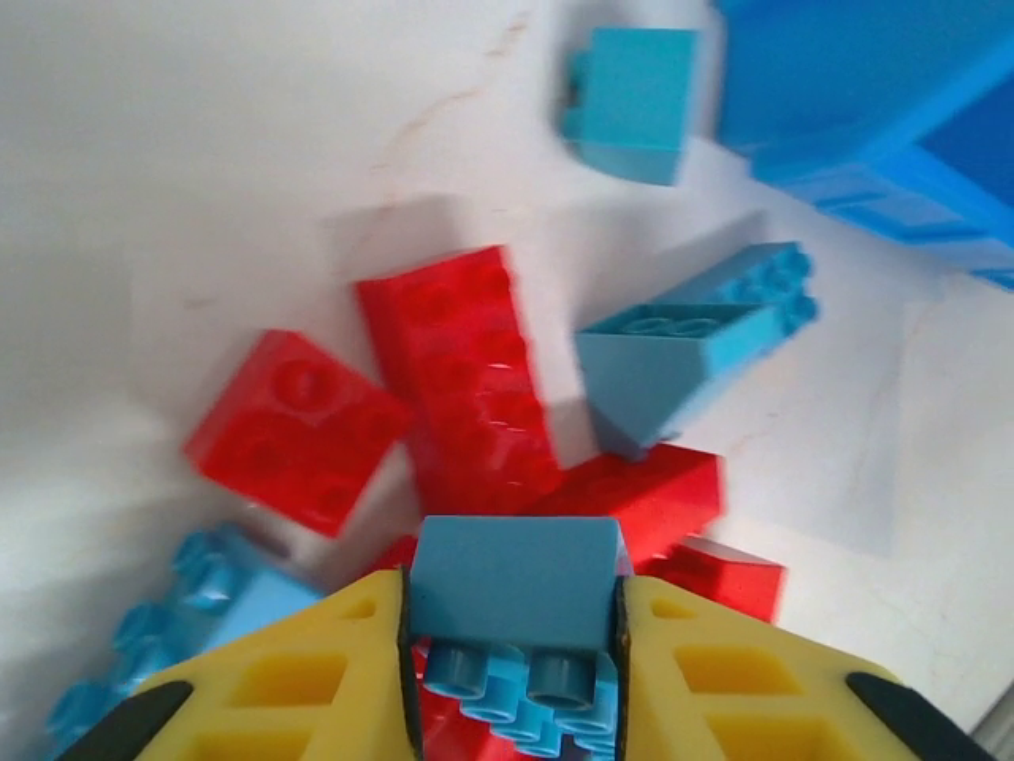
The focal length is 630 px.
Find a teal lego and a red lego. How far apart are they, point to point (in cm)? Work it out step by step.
Teal lego: at (625, 122), depth ≈ 16.2 cm
Red lego: at (297, 432), depth ≈ 11.8 cm
Difference in the image plane ≈ 10.5 cm
Depth difference = 16.2 - 11.8 = 4.4 cm
Total distance = √(difference in the image plane² + depth difference²) = √(10.5² + 4.4²) = 11.4 cm
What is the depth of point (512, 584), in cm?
8.8
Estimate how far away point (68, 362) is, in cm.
11.3
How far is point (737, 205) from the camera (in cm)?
22.6
